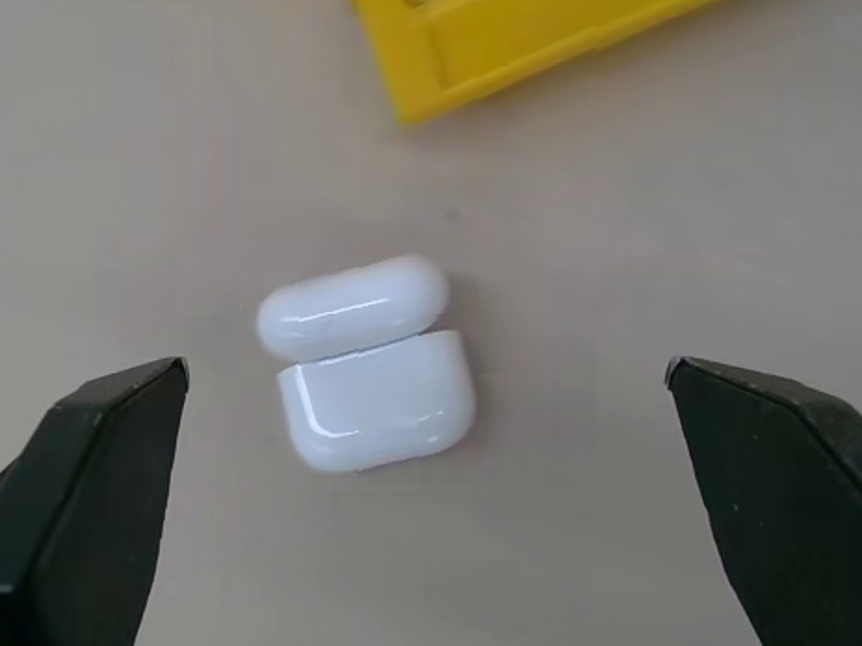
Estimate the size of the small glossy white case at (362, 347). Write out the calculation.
Actual size ≈ 5.1 cm
Endpoints: (343, 273), (391, 460)
Size in pixels = √((391 - 343)² + (460 - 273)²) = 193 px
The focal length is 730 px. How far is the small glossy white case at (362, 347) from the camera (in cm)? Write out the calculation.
Depth = focal length × actual size / size in pixels = 730 × 5.1 / 193 = 19.3 cm
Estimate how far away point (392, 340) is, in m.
0.194
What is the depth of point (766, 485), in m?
0.080
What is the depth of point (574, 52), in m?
0.185
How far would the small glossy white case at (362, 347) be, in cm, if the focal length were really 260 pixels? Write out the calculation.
Depth = focal length × actual size / size in pixels = 260 × 5.1 / 193 = 6.9 cm
